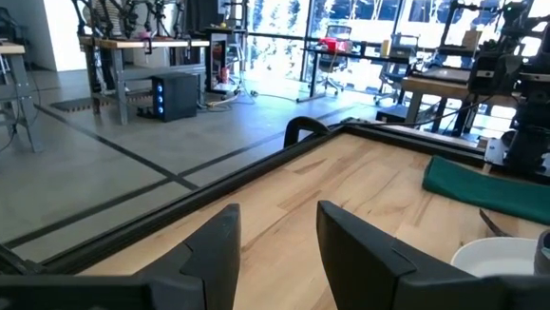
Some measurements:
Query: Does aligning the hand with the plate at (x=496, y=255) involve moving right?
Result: yes
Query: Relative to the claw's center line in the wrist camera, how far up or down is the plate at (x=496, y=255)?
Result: I'd say 16.8 cm down.
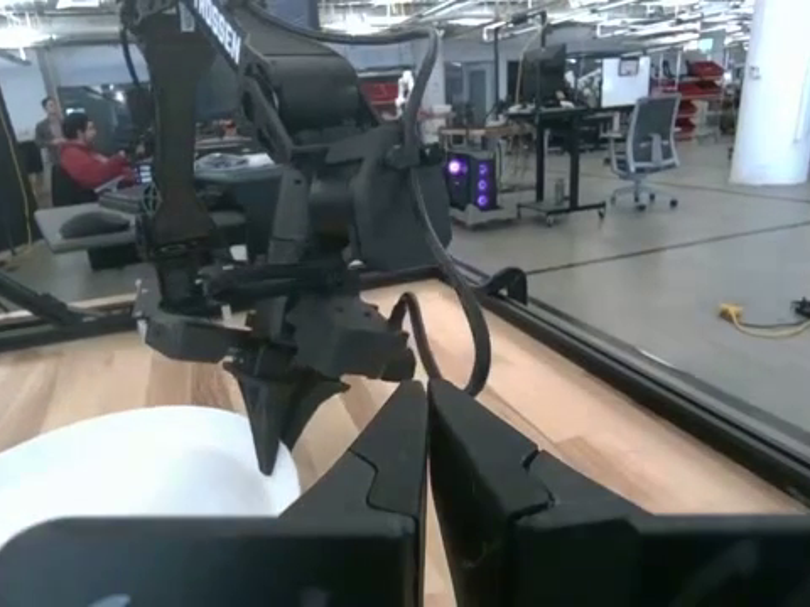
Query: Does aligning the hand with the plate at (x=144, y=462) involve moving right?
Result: no
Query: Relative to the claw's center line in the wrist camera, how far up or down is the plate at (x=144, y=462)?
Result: I'd say 19.5 cm down.
